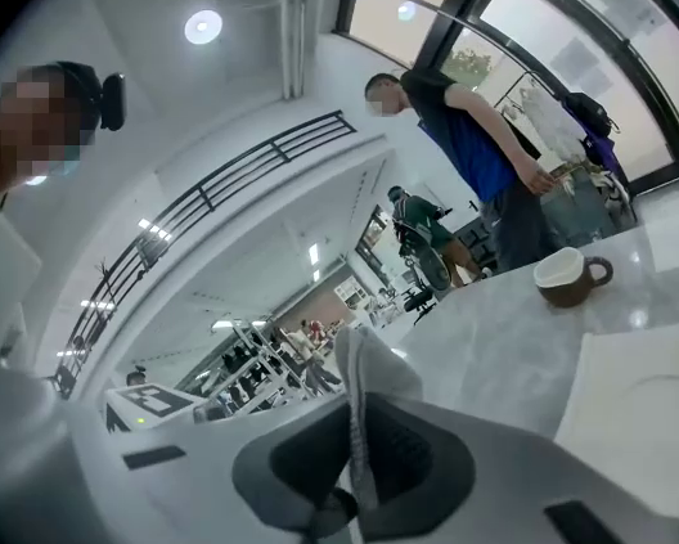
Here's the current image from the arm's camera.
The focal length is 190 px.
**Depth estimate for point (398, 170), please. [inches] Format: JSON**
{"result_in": 117.0}

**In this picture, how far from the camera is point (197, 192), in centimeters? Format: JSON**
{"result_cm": 250.9}

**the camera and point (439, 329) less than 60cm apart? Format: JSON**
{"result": true}

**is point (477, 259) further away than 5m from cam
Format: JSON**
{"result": false}

